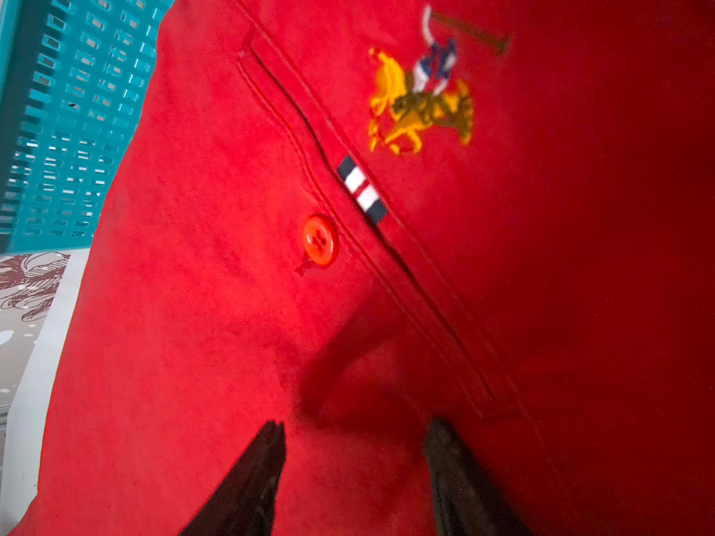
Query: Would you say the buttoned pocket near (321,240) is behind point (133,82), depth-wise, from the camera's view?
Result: No.
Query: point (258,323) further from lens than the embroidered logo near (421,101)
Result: Yes.
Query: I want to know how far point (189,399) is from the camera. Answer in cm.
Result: 13.6 centimeters.
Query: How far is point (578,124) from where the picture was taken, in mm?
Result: 67 millimeters.
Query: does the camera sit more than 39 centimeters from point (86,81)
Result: No.
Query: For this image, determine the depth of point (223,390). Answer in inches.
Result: 5.0 inches.
